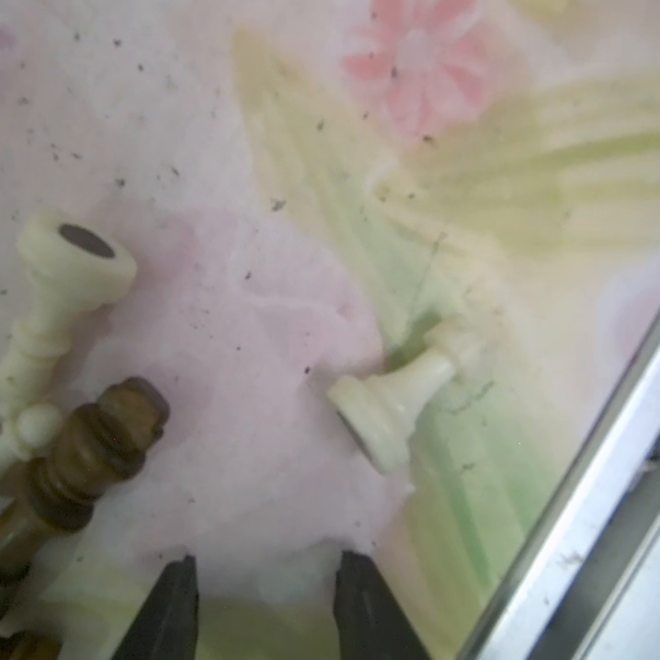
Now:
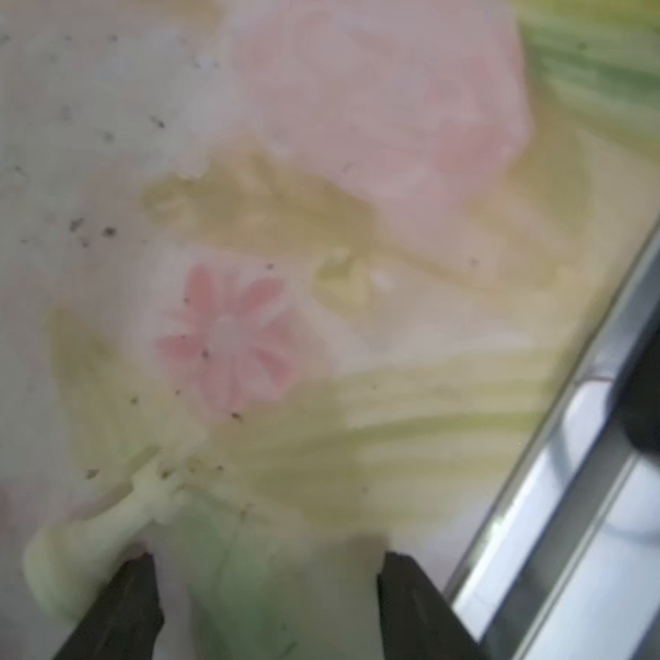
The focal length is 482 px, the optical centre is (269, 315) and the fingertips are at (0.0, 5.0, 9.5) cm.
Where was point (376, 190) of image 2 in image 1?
out of view
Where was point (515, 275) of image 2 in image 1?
out of view
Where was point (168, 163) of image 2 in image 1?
out of view
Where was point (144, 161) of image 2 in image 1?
out of view
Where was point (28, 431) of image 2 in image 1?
[212, 162]
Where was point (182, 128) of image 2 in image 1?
out of view
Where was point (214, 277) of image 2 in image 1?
out of view
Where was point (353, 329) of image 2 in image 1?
[553, 39]
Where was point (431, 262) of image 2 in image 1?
out of view
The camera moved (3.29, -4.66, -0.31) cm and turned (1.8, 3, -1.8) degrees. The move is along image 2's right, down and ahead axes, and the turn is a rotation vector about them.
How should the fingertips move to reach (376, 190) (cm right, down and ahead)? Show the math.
In image 1: out of view, so can't triangulate
Depth: about 9.7 cm
Right of the camera: about 2.2 cm
Down from the camera: about -2.3 cm
From the fingertips = (right, down, depth) - fingertips = (2.2, -2.3, 9.7) - (0.0, 5.0, 9.5) = (2.2, -7.3, 0.2) cm
Between the fingers? no
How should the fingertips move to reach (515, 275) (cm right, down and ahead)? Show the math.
In image 1: out of view, so can't triangulate
Depth: about 9.8 cm
Right of the camera = (x - centre x) * depth / focal length = (515 - 269) * 9.8 / 482 = 5.0 cm
Down from the camera = (y - centre y) * depth / focal length = (275 - 315) * 9.8 / 482 = -0.8 cm
From the fingertips = (right, down, depth) - fingertips = (5.0, -0.8, 9.8) - (0.0, 5.0, 9.5) = (5.0, -5.8, 0.3) cm
Between the fingers? no
